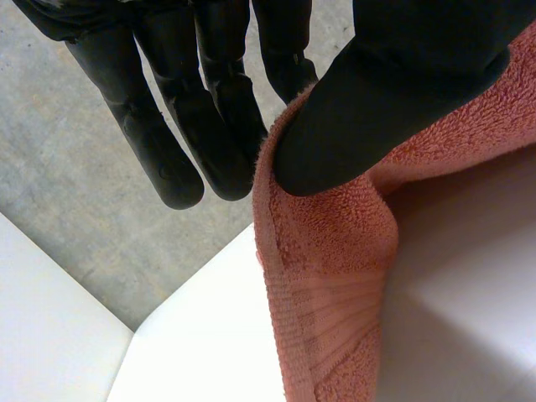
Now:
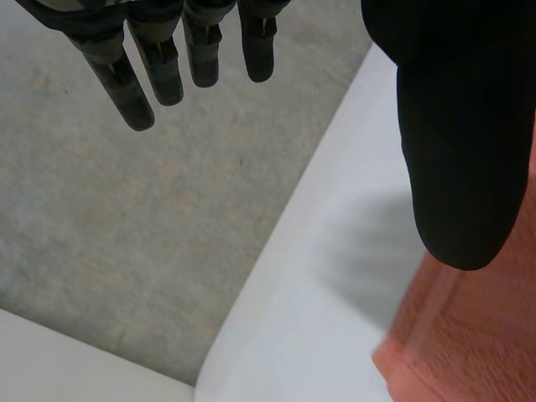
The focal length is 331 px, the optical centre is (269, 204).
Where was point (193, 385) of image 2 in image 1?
[133, 331]
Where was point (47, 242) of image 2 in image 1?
[59, 177]
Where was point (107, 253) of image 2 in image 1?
[104, 202]
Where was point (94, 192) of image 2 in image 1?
[111, 151]
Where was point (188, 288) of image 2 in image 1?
[157, 252]
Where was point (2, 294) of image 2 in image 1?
[8, 204]
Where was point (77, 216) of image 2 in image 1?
[91, 164]
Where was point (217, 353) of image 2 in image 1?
[162, 311]
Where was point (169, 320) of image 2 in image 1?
[133, 272]
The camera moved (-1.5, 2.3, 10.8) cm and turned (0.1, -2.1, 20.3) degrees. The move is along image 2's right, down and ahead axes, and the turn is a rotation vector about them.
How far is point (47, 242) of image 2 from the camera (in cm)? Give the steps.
Same point in image 1: (59, 177)
Lens distortion: small
With the camera's turn undone = (59, 177) rotated by (-0.1, 2.1, -20.3) degrees = (79, 249)
Shift in x = 79 − 47 = 32 px
Pixels from centre = 79 − 269 = -190 px
Depth = (focal length × move right − pixels from centre × move ahead) / shift = (331 × (-1.5) − (-190) × 10.8) / 32 = (-496.5 − (-2052)) / 32 = 1555.5 / 32 = 48.6 cm
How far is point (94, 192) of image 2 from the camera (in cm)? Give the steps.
Same point in image 1: (111, 151)
Lens distortion: small
With the camera's turn undone = (111, 151) rotated by (-0.1, 2.1, -20.3) degrees = (117, 207)
Shift in x = 117 − 94 = 23 px
Pixels from centre = 117 − 269 = -152 px
Depth = (focal length × move right − pixels from centre × move ahead) / shift = (331 × (-1.5) − (-152) × 10.8) / 23 = (-496.5 − (-1641.6)) / 23 = 1145.1 / 23 = 49.8 cm
